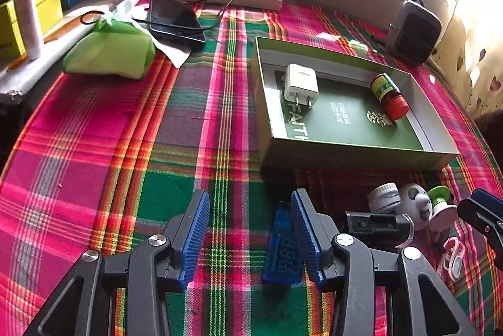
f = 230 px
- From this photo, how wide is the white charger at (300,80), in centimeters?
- The white charger at (300,80) has a width of 3.5 centimeters.
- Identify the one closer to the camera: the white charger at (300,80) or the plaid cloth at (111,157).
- Between the white charger at (300,80) and the plaid cloth at (111,157), the one closer to the camera is the plaid cloth.
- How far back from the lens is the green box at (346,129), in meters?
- The camera is separated from the green box at (346,129) by 0.221 meters.
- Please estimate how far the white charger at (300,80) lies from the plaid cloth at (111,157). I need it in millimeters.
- The vector from the white charger at (300,80) to the plaid cloth at (111,157) has a length of 187 millimeters.
